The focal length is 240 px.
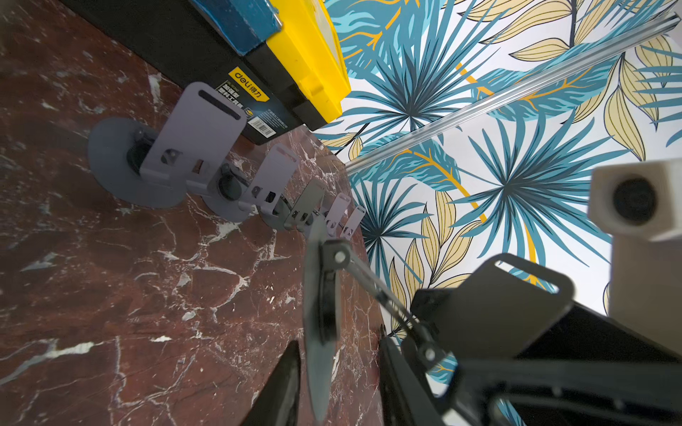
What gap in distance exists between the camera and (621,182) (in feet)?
0.38

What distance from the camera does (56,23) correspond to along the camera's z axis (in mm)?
200

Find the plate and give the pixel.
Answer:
[494,314]

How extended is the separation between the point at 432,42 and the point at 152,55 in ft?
1.76

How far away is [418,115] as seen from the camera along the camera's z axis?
2.522 feet

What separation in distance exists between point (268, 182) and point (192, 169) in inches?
3.30

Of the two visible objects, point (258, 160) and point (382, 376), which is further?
point (258, 160)

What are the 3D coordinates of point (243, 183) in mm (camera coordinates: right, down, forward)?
(-125, -35, 309)

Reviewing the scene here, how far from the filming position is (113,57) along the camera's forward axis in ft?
0.77

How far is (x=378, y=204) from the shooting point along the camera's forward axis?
0.87 metres

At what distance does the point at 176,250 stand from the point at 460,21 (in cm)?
64.9

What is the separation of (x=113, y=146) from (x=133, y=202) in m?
0.05

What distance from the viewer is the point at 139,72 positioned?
25.4 centimetres

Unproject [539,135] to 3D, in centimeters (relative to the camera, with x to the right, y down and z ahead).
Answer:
(58.6, -21.2, 70.1)

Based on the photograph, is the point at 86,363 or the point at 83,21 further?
the point at 83,21

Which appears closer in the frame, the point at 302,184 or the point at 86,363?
the point at 86,363

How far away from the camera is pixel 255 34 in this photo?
0.777 ft

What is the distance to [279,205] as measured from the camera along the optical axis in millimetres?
391
